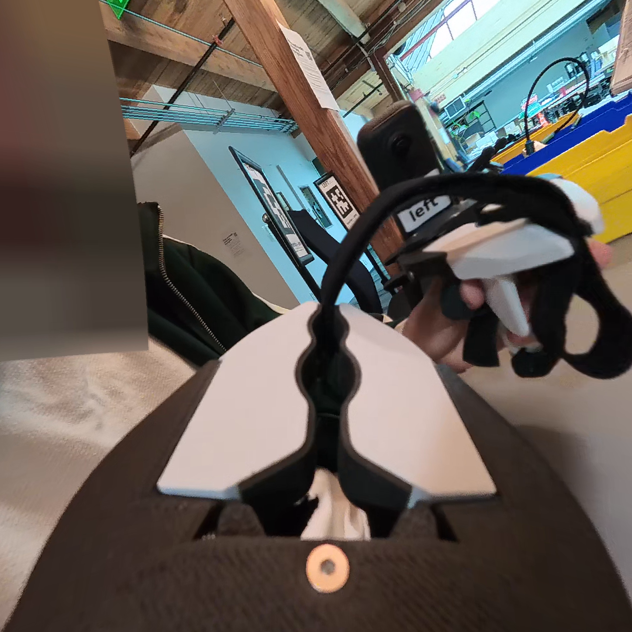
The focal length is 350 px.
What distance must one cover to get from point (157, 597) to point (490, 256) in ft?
0.49

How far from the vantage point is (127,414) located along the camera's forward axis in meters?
0.26

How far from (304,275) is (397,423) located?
0.90 meters

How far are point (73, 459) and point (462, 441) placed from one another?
242mm

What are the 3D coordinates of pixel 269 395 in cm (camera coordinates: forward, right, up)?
(8.5, -1.1, -2.0)

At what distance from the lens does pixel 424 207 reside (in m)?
0.26

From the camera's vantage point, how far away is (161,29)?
3387 millimetres

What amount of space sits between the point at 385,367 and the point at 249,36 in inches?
88.44

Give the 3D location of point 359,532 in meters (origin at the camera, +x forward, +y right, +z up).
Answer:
(0.280, 0.037, -0.178)

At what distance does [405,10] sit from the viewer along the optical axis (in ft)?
16.60

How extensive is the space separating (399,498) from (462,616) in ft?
0.07

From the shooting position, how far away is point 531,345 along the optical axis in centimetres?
20.1

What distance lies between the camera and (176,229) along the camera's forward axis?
4511 mm

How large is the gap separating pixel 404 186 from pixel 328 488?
0.29 metres

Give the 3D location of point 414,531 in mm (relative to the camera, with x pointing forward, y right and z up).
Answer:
(57, 17, -36)

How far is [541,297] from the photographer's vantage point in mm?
148

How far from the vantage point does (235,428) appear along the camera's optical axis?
0.252ft

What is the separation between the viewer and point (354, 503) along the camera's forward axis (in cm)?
7.7
